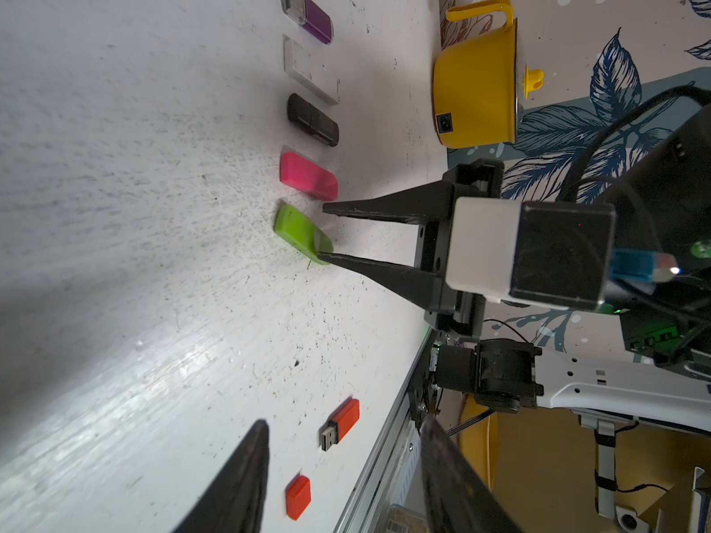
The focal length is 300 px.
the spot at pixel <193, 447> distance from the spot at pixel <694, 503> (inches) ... 31.3
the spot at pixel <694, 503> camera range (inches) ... 20.6
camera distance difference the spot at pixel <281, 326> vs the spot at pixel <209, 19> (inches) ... 1.9
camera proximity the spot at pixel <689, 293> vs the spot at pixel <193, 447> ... spot at pixel <193, 447>
